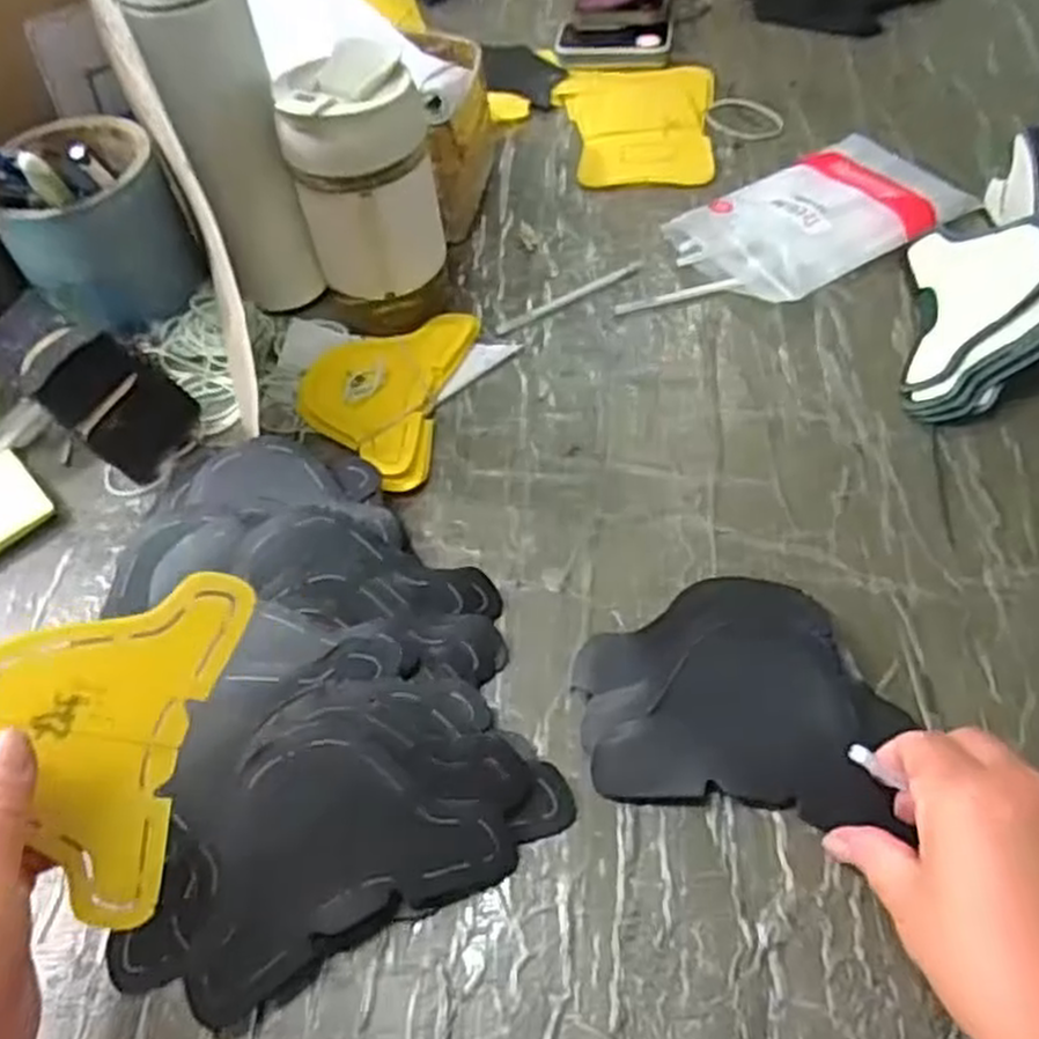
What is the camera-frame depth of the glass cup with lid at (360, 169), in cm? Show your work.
Opposite edges: (331, 50), (421, 323)
Actual size parallel to the image plane ≈ 17.3 cm
Size in pixels = √((421 - 331)² + (323 - 50)²) = 287 px
Focal length ≈ 890 px
Depth = focal length × actual size / size in pixels = 890 × 17.3 / 287 = 53.6 cm
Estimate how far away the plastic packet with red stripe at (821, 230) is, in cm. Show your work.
Opposite edges: (663, 232), (979, 203)
Actual size parallel to the image plane ≈ 21.5 cm
Size in pixels = √((979 - 663)² + (232 - 203)²) = 317 px
Depth = focal length × actual size / size in pixels = 890 × 21.5 / 317 = 60.4 cm
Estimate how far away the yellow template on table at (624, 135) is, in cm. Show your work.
Opposite edges: (554, 98), (714, 98)
Actual size parallel to the image plane ≈ 12.5 cm
Size in pixels = 714 - 554 = 160 px
Depth = focal length × actual size / size in pixels = 890 × 12.5 / 160 = 69.5 cm
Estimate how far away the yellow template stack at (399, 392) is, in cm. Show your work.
Opposite edges: (452, 312), (388, 493)
Actual size parallel to the image plane ≈ 11.7 cm
Size in pixels = √((452 - 388)² + (493 - 312)²) = 192 px
Depth = focal length × actual size / size in pixels = 890 × 11.7 / 192 = 54.2 cm
